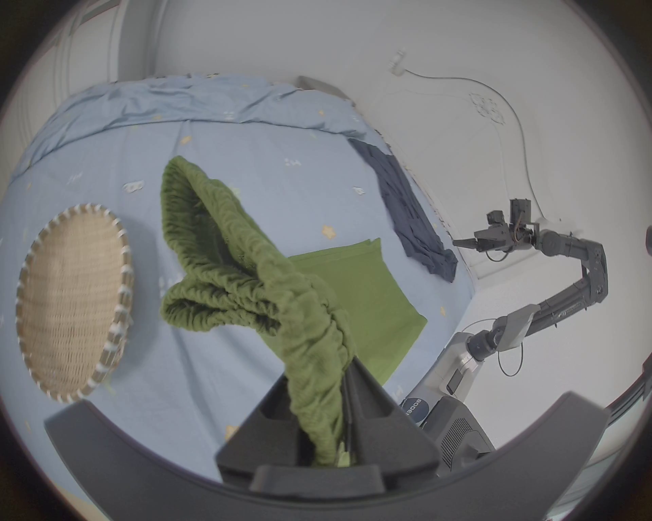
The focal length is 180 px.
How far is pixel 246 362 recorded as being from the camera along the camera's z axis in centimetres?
22.7

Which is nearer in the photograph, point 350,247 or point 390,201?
point 350,247

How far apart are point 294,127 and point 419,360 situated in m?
0.860

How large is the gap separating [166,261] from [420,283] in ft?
2.021

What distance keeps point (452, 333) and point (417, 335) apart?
0.818ft

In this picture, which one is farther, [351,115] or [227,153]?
[351,115]

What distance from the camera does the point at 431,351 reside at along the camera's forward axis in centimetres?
40.8

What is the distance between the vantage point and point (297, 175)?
1.458 feet

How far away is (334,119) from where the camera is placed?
63.7 cm

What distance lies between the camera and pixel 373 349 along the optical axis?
1.001 ft

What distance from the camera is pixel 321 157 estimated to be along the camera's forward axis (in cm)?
53.7

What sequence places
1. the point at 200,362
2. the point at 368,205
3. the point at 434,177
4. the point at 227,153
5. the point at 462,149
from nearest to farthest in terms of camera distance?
the point at 200,362 < the point at 227,153 < the point at 368,205 < the point at 462,149 < the point at 434,177

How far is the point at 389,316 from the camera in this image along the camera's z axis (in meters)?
0.366

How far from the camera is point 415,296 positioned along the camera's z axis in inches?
18.15

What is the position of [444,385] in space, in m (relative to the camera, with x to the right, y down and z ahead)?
(0.305, 0.321, 0.341)

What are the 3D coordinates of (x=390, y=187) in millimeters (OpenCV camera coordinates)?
(253, -288, 639)

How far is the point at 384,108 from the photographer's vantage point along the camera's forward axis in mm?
890

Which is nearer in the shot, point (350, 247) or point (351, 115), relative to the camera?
point (350, 247)

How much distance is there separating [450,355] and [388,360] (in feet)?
0.956

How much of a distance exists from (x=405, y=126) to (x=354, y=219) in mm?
869

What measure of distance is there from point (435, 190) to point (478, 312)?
0.642 meters

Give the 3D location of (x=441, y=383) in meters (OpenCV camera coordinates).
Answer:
(0.296, 0.316, 0.343)

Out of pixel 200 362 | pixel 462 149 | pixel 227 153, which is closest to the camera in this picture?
pixel 200 362
